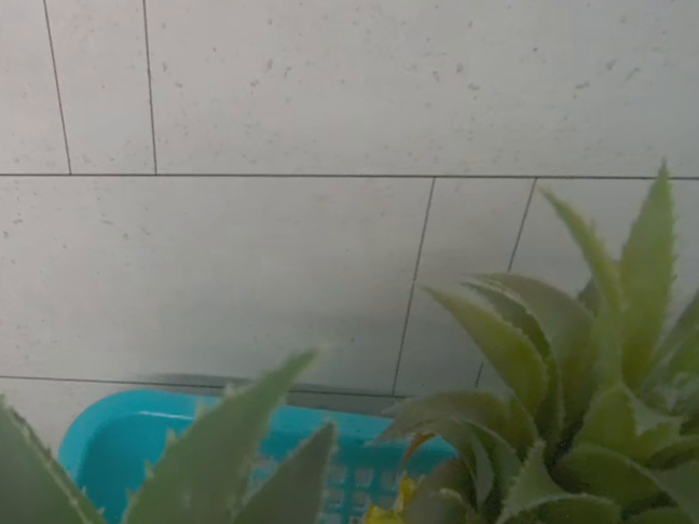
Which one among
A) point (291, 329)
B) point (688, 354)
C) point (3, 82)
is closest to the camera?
point (688, 354)

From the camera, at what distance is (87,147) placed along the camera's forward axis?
0.283m

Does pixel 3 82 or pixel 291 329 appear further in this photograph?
pixel 291 329

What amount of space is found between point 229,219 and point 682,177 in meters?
0.172

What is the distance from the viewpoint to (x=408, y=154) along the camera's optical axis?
1.001ft

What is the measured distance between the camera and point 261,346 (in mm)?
358

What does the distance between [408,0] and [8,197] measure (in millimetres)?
178

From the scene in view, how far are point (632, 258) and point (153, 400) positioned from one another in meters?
0.212

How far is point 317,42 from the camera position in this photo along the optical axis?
0.272 meters

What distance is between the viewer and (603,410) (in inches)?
7.12

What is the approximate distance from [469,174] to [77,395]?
0.710 ft

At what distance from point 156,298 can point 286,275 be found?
0.201 feet

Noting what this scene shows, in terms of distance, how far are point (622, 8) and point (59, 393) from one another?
290 millimetres

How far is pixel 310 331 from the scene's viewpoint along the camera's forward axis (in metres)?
0.356

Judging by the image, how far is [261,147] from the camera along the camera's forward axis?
29.5 cm

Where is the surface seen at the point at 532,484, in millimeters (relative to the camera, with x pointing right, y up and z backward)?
(36, -45, -178)

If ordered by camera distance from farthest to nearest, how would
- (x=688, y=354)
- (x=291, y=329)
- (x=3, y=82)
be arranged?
(x=291, y=329), (x=3, y=82), (x=688, y=354)

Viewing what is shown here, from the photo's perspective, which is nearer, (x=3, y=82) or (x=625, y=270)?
(x=625, y=270)

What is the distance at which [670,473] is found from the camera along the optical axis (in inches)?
6.80

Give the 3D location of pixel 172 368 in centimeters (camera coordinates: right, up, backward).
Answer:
(-9.1, -5.1, -36.1)

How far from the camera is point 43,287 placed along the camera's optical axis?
0.322 meters

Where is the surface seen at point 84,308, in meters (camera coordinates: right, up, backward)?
(-0.128, -0.022, -0.332)
